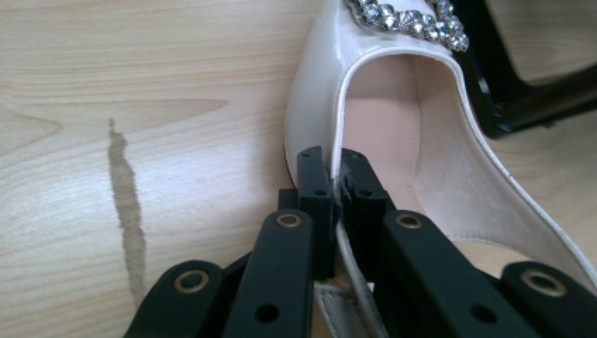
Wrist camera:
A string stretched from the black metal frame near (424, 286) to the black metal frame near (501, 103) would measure 18.5 centimetres.
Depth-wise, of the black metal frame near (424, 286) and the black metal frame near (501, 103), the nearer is the black metal frame near (424, 286).
